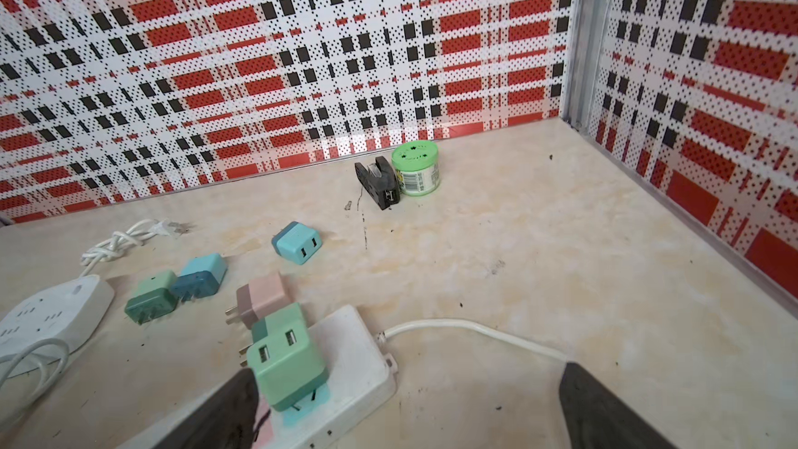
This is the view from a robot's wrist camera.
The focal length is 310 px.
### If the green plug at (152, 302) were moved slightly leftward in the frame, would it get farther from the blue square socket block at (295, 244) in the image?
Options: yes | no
yes

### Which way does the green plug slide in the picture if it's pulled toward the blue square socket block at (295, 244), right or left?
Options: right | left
right

